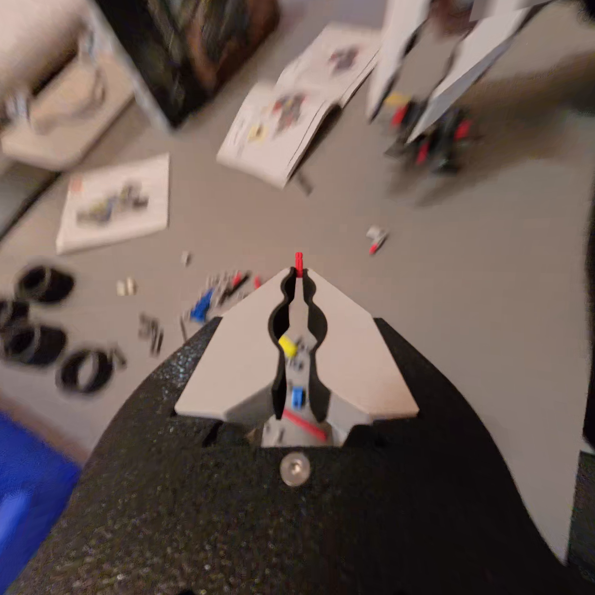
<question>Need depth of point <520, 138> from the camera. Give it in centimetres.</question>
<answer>About 25 centimetres</answer>
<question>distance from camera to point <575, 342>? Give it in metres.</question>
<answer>About 0.18 metres</answer>
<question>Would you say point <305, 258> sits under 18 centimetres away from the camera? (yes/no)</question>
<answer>No</answer>
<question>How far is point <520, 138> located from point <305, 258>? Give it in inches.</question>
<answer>About 10 inches</answer>
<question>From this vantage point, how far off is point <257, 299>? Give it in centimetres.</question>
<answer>About 11 centimetres</answer>
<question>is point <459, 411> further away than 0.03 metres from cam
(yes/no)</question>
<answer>Yes</answer>
